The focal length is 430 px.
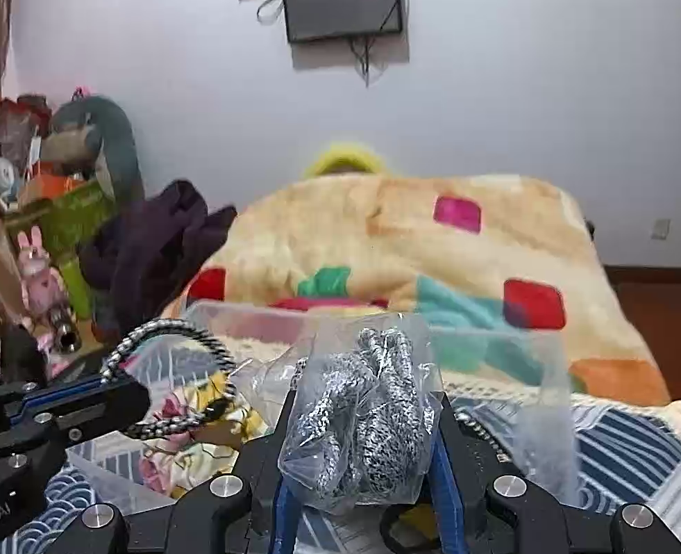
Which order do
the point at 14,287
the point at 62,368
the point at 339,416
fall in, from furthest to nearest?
1. the point at 14,287
2. the point at 62,368
3. the point at 339,416

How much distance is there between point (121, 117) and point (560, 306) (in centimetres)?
171.7

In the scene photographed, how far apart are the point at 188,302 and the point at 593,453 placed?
648 mm

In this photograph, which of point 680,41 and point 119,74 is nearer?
point 680,41

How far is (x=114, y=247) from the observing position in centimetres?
87.4

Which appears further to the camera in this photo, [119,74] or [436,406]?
[119,74]

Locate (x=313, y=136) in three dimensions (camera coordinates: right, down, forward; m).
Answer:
(-0.103, -0.517, 1.527)

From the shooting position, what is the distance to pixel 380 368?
0.11 metres

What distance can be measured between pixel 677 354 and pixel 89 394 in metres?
1.59

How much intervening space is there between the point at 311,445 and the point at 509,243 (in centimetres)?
64.8

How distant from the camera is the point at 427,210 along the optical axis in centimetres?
74.1

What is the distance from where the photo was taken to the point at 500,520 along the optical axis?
7.0cm

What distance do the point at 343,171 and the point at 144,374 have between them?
1366mm

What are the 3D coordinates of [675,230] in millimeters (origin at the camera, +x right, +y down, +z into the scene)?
(1376, -217, 1372)

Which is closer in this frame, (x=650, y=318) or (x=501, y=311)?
(x=501, y=311)

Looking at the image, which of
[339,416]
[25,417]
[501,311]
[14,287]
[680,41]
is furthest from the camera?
[14,287]

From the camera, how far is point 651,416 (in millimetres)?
248

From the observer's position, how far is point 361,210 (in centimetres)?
77.1

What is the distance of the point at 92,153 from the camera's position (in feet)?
4.92

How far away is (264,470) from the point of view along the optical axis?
0.09 m

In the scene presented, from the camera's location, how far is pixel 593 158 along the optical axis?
1.34 m

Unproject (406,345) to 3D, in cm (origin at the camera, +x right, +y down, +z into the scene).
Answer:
(1.8, 1.8, 11.3)

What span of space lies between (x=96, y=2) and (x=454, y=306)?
1931mm
